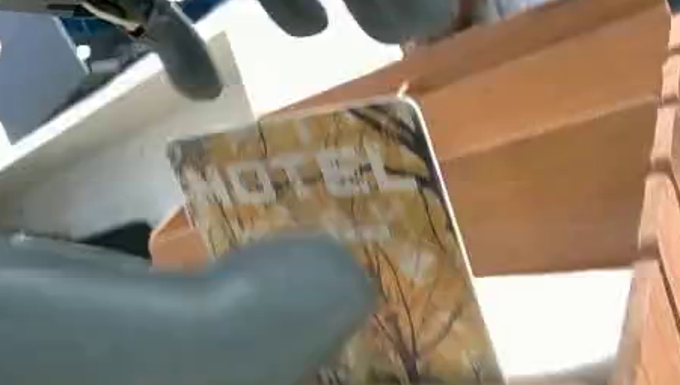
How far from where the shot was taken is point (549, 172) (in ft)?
0.564

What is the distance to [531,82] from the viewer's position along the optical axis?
215 millimetres

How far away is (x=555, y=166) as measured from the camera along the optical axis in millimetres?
171

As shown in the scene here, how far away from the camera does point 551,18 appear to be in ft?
0.700

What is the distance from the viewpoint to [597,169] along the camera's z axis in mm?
165

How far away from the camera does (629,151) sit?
15.9 cm

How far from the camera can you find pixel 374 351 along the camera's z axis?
121mm
